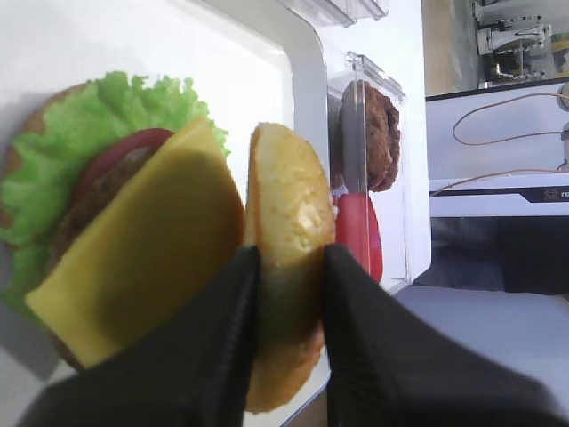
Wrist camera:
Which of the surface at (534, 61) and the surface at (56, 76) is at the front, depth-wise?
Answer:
The surface at (56, 76)
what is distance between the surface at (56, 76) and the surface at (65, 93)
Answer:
2.5cm
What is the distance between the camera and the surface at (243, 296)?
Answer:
9.2cm
